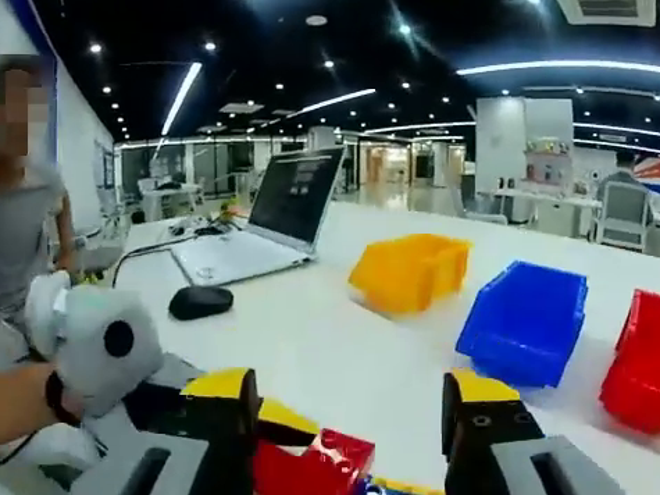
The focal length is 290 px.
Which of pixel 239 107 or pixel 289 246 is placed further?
pixel 239 107

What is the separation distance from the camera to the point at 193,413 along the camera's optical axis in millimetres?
67

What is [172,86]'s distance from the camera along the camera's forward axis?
3863 mm

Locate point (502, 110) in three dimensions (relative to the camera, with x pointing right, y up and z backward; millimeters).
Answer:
(2799, 2239, -3801)

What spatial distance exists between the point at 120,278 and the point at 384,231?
75.7 cm

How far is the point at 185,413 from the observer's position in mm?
66

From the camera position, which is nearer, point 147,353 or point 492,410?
point 492,410

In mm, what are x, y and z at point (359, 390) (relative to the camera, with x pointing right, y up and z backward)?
(26, -133, -250)

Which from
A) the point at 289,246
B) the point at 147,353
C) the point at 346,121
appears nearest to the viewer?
the point at 147,353

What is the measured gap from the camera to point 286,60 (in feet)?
11.448

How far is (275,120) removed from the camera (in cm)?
505.1

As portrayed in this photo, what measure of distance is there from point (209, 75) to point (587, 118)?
22.148ft

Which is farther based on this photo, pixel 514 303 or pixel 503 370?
pixel 514 303

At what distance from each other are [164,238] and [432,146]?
460.9 centimetres

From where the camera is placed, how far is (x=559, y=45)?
193.3 centimetres

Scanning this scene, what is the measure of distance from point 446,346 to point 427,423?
122 mm

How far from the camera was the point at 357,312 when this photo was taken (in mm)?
403

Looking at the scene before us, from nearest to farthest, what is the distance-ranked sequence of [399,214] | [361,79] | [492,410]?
1. [492,410]
2. [399,214]
3. [361,79]

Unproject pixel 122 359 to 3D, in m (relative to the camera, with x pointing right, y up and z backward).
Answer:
(-0.130, -0.070, -0.139)

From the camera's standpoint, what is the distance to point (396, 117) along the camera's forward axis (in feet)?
14.891

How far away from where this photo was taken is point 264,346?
1.057 ft

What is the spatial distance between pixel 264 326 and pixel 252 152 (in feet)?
17.701

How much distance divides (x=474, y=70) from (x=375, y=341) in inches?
171.53
